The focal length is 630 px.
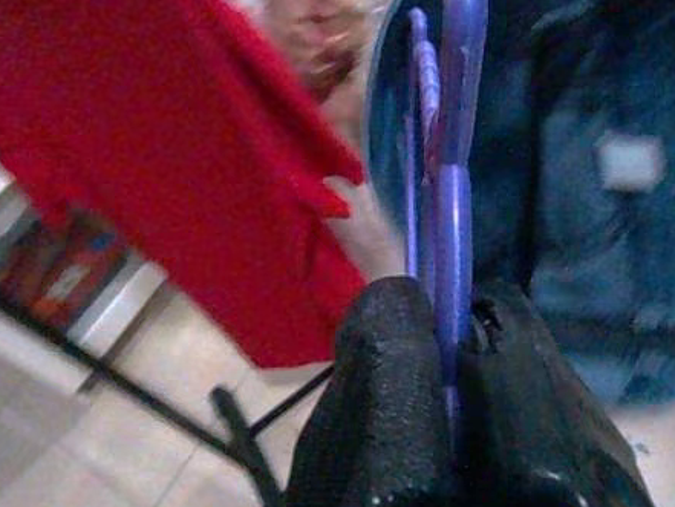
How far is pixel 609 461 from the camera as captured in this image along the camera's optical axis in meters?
0.06

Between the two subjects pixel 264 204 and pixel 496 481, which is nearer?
pixel 496 481

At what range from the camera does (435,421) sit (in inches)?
2.46

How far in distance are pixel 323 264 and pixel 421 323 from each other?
56.2 centimetres

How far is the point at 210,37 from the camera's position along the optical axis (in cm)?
46.1

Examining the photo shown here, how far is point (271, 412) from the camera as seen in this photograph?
3.352ft

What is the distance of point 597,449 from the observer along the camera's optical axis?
0.06 meters

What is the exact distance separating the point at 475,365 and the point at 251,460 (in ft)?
3.19

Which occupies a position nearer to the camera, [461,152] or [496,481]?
[496,481]

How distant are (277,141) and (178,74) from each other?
93mm

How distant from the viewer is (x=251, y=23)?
0.46m

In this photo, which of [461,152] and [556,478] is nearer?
[556,478]

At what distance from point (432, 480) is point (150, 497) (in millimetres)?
1100

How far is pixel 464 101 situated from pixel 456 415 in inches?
1.50

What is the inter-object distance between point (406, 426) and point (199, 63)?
463 millimetres

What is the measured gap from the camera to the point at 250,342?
0.81 metres

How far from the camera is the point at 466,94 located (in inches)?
2.99

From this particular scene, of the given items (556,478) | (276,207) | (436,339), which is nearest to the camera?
(556,478)

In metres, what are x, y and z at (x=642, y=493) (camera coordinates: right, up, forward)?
(0.031, -0.024, 0.060)

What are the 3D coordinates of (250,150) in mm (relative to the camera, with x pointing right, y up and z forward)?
(-73, 86, 537)

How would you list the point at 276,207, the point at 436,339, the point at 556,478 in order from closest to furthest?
the point at 556,478, the point at 436,339, the point at 276,207

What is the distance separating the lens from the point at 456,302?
0.08 m

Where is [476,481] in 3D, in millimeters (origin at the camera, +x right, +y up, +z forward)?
(14, -23, 62)
